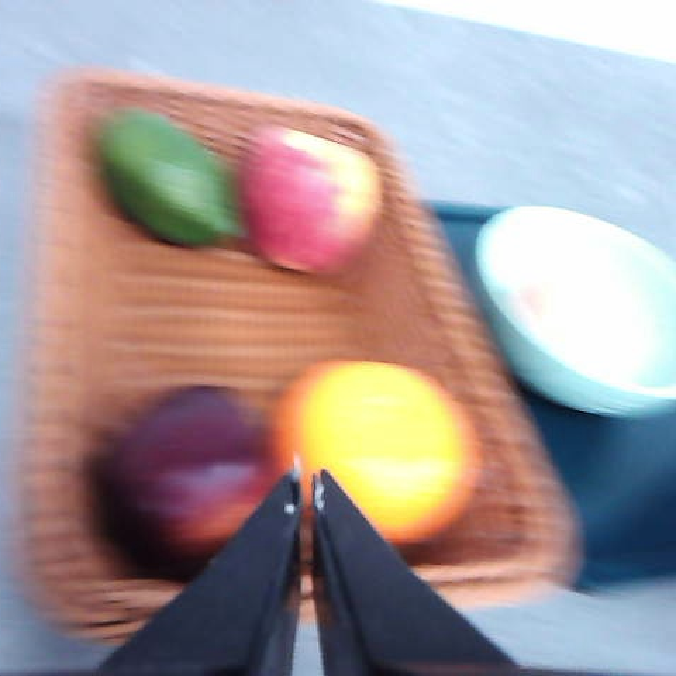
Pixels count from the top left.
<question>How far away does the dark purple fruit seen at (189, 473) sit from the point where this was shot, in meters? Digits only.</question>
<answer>0.22</answer>
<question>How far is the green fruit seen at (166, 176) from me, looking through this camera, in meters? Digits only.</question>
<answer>0.33</answer>
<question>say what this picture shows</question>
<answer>A blurry wrist-camera view of a brown woven basket holding four fruit- or vegetable-like items, with a pale bowl to its right and dark gripper fingers at the bottom.</answer>
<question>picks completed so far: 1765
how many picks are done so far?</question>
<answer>1765 picks are done so far.</answer>
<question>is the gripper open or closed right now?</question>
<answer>Closed, or very nearly</answer>
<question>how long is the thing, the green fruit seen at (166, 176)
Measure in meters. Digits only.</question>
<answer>0.09</answer>
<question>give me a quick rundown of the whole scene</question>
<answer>A brown woven basket sits on a grey surface with a green item and a red-yellow one at the far end, and a dark purple item and an orange one nearer the gripper. To the right, a light blue-green bowl is on something dark blue. The dark gripper fingers come in from the bottom, and the image is blurred.</answer>
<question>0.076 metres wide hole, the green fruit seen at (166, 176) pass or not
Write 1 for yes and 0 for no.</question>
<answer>1</answer>
